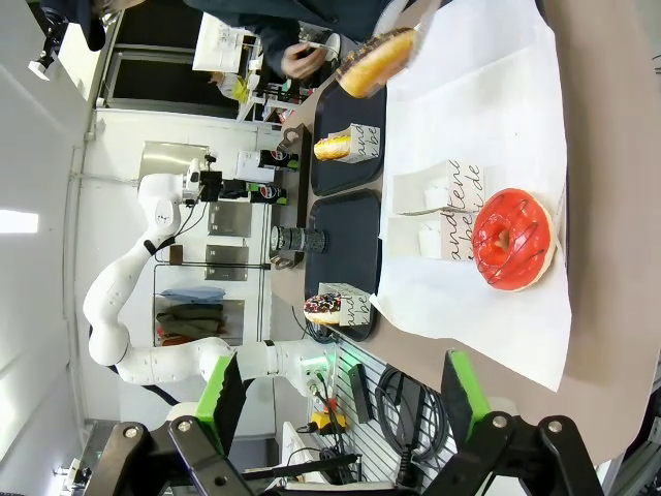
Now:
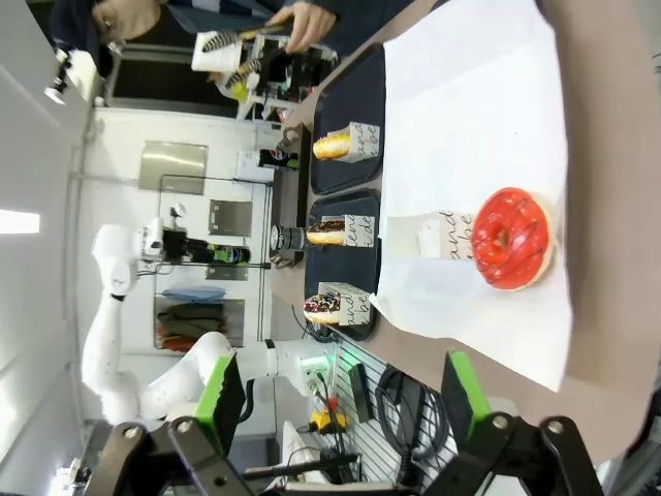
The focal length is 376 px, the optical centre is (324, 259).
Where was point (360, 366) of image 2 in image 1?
[360, 366]
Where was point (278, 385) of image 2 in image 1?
[277, 386]
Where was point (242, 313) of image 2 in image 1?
[241, 314]
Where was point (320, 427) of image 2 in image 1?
[320, 427]
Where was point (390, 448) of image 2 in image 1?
[390, 449]
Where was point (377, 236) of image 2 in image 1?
[378, 236]
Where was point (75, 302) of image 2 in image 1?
[75, 302]
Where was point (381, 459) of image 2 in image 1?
[381, 459]
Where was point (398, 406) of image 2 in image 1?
[397, 407]
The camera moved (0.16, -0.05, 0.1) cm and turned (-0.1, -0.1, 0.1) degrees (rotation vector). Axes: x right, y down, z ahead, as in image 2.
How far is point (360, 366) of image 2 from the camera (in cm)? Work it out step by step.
In image 1: (360, 366)
Lens distortion: small
Without the rotation = (360, 366) rotated by (0.1, 0.1, -0.1) degrees = (361, 365)
Disparity in x = 361 − 360 = 1 px, too small to triangulate
Depth ≈ 89.1 cm
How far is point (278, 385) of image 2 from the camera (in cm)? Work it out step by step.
In image 1: (277, 386)
Lens distortion: small
Without the rotation = (277, 386) rotated by (0.1, 0.1, -0.1) degrees = (278, 385)
Disparity in x = 278 − 278 = 0 px, too small to triangulate
Depth ≈ 349.5 cm
